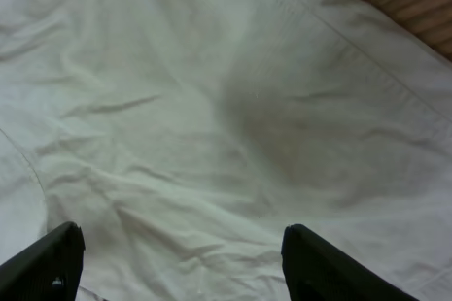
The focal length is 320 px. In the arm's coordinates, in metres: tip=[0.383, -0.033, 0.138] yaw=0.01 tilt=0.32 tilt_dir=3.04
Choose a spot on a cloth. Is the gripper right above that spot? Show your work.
Cloth: at (179, 102)
Where the gripper would land: (247, 98)
Offset right in the picture ≈ -0.051 m
Offset up in the picture ≈ -0.008 m
Picture right, in the arm's axes = (cos(yaw), sin(yaw)) = (cos(0.01), sin(0.01)) = (1.000, 0.010)
Picture up, in the arm's axes = (-sin(yaw), cos(yaw)) = (-0.010, 1.000)
Move = offset right · picture right + offset up · picture up = -0.051 · (1.000, 0.010) + (-0.008) · (-0.010, 1.000) = (-0.051, -0.009) m
Goal = tip + move = (0.383, -0.033) + (-0.051, -0.009) = (0.332, -0.042) m
Distance to move = √((-0.051)² + (-0.009)²) = 0.052 m
Lined up (within 0.02 m)? 0.052 ≥ 0.02, so no
